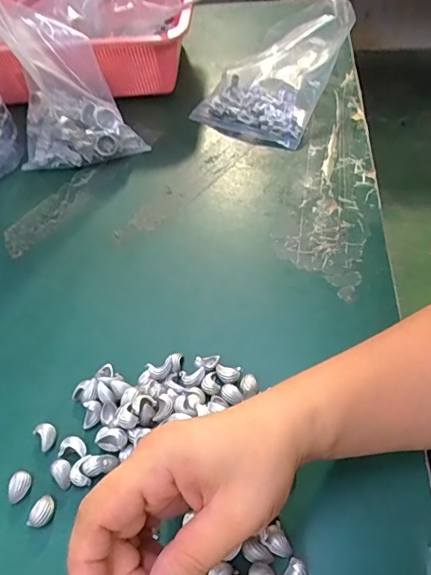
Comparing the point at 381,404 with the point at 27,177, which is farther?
the point at 27,177

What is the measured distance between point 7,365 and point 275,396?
24.2cm

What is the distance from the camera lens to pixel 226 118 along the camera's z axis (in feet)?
1.858

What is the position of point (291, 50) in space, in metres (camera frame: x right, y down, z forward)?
(0.090, -0.273, 0.569)

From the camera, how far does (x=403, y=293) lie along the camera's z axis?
129.6 cm

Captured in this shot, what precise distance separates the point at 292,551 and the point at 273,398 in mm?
97

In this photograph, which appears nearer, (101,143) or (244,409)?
(244,409)

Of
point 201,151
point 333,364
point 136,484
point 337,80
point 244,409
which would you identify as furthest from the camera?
point 337,80

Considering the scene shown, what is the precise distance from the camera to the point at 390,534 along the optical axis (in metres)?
0.258

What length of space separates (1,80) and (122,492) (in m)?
0.554

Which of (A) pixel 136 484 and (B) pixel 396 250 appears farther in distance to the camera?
(B) pixel 396 250

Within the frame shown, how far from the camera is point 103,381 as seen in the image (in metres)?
0.338

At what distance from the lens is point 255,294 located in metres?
0.403

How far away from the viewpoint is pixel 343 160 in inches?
19.83

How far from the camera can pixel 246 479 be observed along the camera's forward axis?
0.200 meters

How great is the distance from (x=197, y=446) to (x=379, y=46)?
2.340 metres

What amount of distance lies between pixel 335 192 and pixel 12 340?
328 millimetres

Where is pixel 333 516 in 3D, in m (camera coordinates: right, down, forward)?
(0.072, 0.140, 0.269)

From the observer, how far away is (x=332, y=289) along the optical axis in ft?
1.280

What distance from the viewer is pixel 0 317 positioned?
0.413 metres

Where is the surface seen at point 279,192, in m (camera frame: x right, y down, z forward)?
(0.066, -0.095, 0.482)

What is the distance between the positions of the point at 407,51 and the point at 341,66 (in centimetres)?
180.4

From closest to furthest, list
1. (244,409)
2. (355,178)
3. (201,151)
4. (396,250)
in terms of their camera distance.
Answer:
(244,409) < (355,178) < (201,151) < (396,250)
